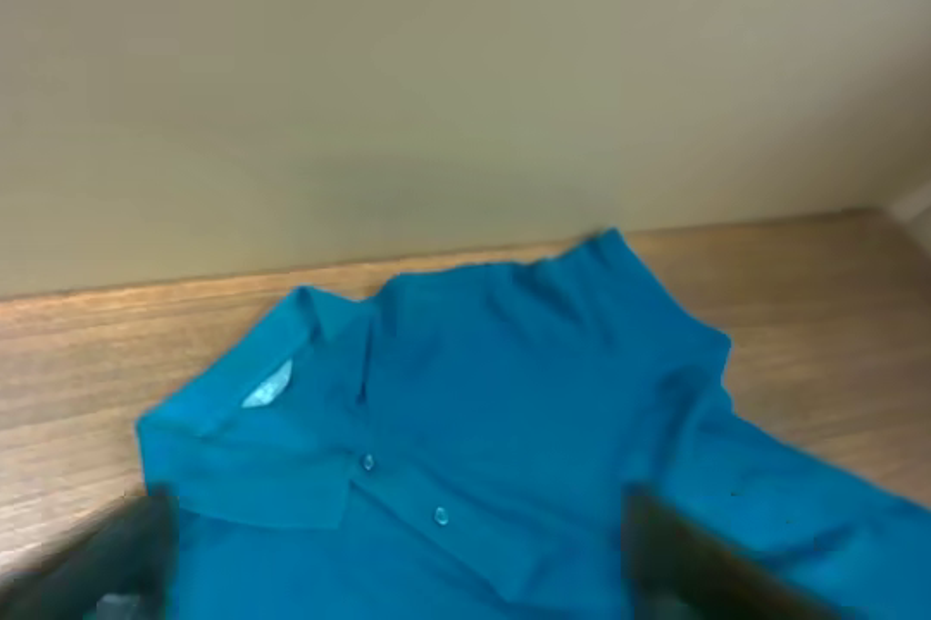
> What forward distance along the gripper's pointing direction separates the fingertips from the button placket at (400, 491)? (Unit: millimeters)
~215 mm
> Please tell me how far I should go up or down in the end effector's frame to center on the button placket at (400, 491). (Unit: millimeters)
down by 204 mm
